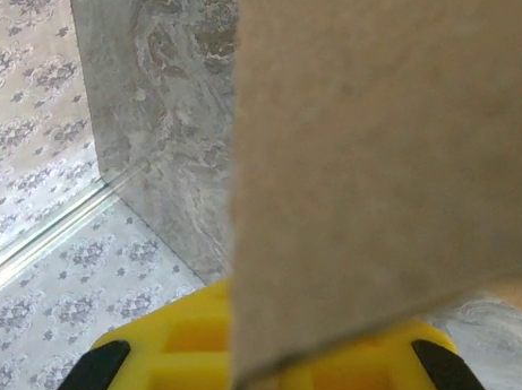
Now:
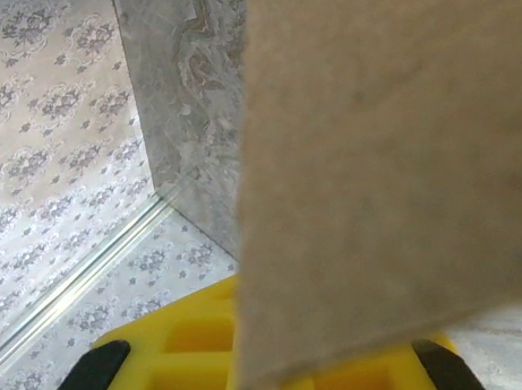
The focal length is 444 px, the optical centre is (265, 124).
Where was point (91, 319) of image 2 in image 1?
[8, 315]
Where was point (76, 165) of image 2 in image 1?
[2, 143]
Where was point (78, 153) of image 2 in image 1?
[6, 129]
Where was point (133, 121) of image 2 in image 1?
[78, 98]
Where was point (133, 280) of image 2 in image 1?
[63, 274]
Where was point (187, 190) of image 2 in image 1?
[135, 180]
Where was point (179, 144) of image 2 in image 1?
[130, 131]
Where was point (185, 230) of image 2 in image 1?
[129, 222]
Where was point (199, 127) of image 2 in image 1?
[154, 116]
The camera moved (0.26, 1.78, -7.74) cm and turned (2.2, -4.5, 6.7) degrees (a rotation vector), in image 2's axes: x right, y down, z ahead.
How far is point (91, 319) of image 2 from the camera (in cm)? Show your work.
In image 1: (8, 315)
Lens distortion: small
Without the rotation = (8, 315) rotated by (-2.2, 4.5, -6.7) degrees = (72, 354)
Shift in y = 354 - 319 = 35 px
Pixels from centre = 354 - 124 = 230 px
Depth = (focal length · move down - pixels from centre · move ahead) / shift = (444 · 1.78 - 230 · (-7.74)) / 35 = (790.32 - (-1780.2)) / 35 = 2570.52 / 35 = 73.4 cm
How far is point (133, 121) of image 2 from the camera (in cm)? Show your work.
In image 1: (78, 98)
Lens distortion: small
Without the rotation = (78, 98) rotated by (-2.2, 4.5, -6.7) degrees = (117, 135)
Shift in x = 117 - 133 = -16 px
Pixels from centre = 117 - 265 = -148 px
Depth = (focal length · move right - pixels from centre · move ahead) / shift = (444 · 0.26 - (-148) · (-7.74)) / (-16) = (115.44 - 1145.52) / (-16) = -1030.08 / (-16) = 64.4 cm
